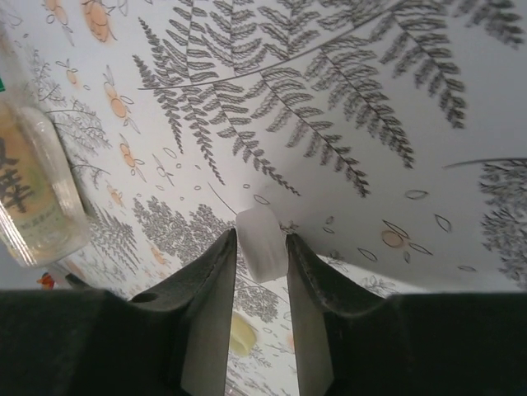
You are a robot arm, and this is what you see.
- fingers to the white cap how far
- 0.9 centimeters
